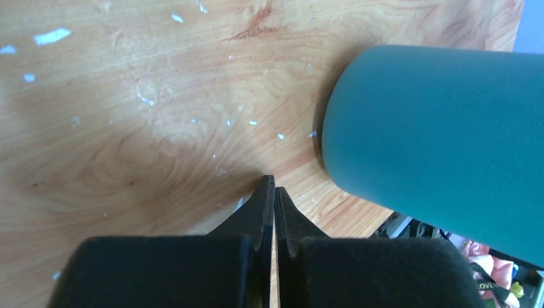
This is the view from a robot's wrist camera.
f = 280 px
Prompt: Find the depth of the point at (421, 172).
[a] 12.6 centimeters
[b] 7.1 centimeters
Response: [a]

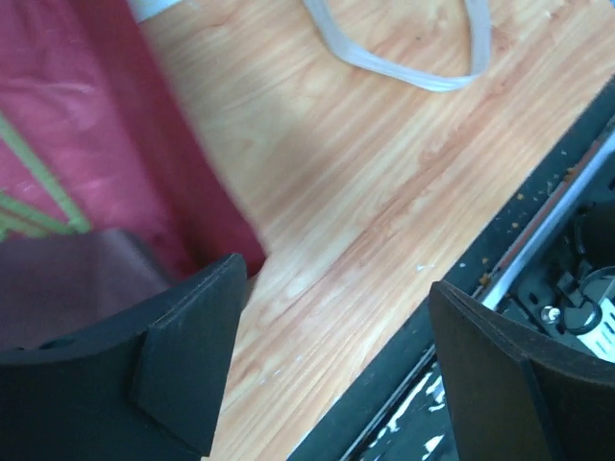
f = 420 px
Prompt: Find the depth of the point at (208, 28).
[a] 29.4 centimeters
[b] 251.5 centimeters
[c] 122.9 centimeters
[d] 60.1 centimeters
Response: [a]

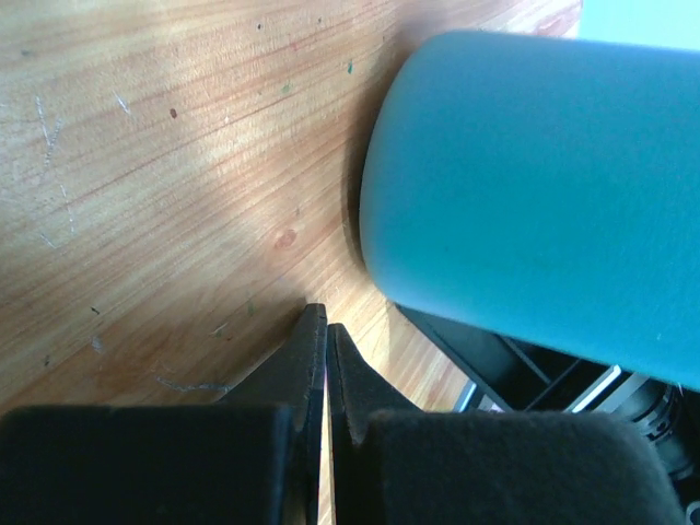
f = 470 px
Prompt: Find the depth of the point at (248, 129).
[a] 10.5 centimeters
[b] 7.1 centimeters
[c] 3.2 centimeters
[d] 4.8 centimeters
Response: [a]

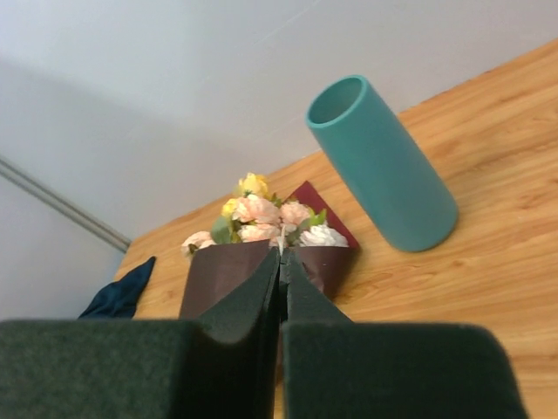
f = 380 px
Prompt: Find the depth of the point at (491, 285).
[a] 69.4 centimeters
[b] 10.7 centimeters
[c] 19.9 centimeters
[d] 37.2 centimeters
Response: [d]

